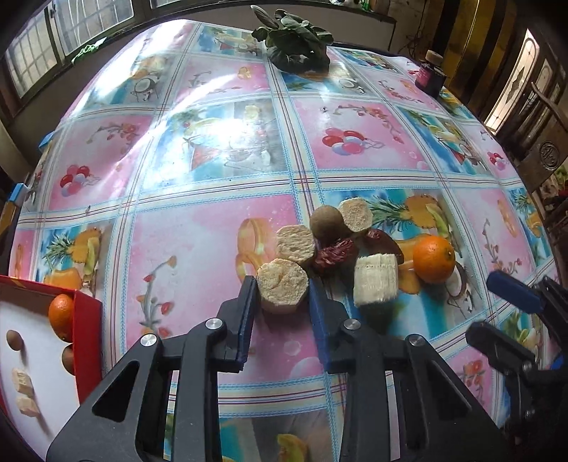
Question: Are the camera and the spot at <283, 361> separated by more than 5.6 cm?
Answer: yes

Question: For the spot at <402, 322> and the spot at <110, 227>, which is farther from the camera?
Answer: the spot at <110, 227>

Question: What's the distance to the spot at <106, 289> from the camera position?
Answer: 12.0 cm

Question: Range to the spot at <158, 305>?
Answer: 11.9 cm

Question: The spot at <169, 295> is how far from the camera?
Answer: 12.3 cm

